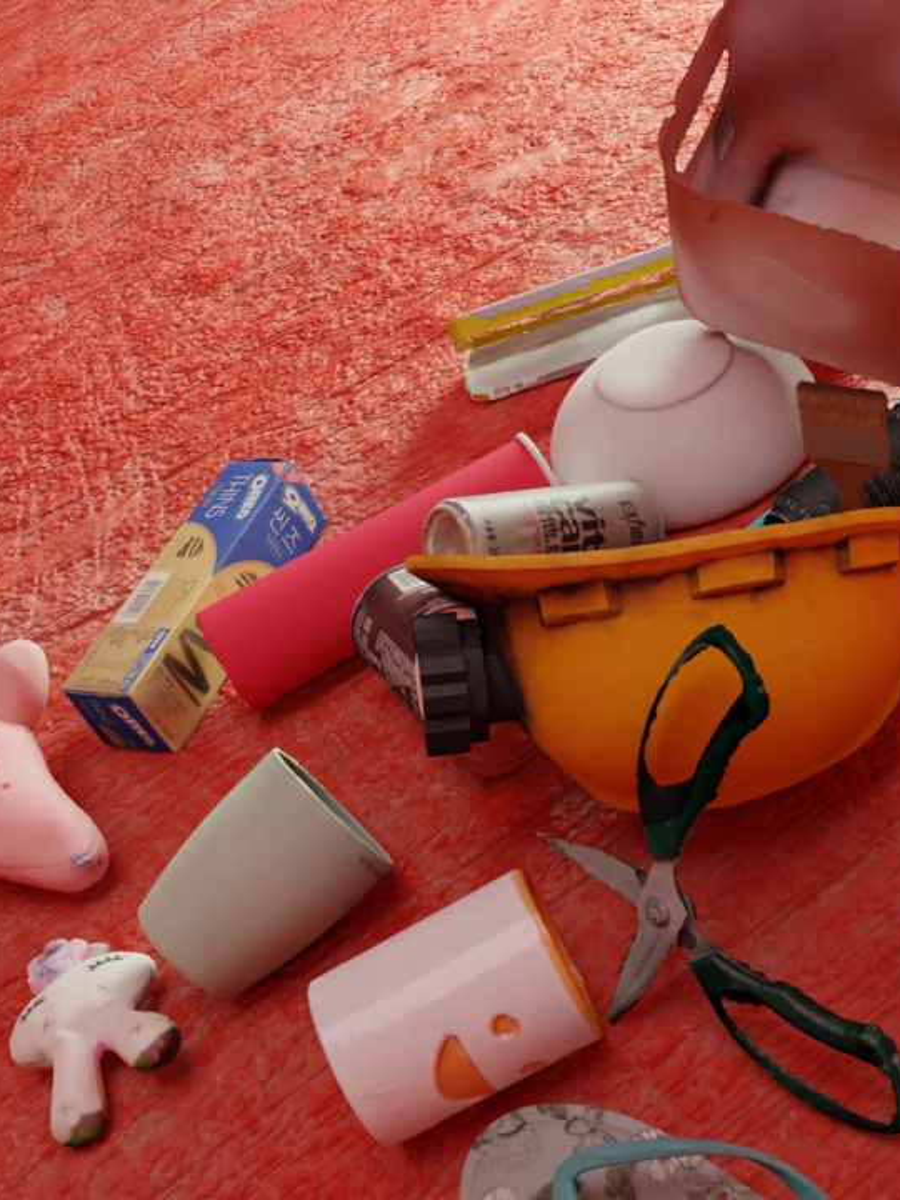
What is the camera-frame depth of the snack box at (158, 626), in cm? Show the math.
Opposite edges: (294, 463), (102, 740)
Physical span across the line of sight ≈ 21.1 cm
Span in the image = sqrt((294 - 102)^2 + (740 - 463)^2) = 337 px
Focal length ≈ 1530 px
Depth = focal length * physical span / span in the image = 1530 * 21.1 / 337 = 95.8 cm
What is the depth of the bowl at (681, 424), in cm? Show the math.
Opposite edges: (551, 431), (801, 431)
Physical span across the line of sight ≈ 15.7 cm
Span in the image = 801 - 551 = 250 px
Depth = focal length * physical span / span in the image = 1530 * 15.7 / 250 = 96.1 cm
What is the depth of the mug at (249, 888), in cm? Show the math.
Opposite edges: (173, 967), (339, 802)
Physical span across the line of sight ≈ 11.8 cm
Span in the image = sqrt((339 - 173)^2 + (967 - 802)^2) = 234 px
Depth = focal length * physical span / span in the image = 1530 * 11.8 / 234 = 77.2 cm
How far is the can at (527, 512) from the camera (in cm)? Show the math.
Opposite edges: (421, 532), (658, 510)
Physical span across the line of sight ≈ 13.4 cm
Span in the image = sqrt((658 - 421)^2 + (532 - 510)^2) = 238 px
Depth = focal length * physical span / span in the image = 1530 * 13.4 / 238 = 86.1 cm
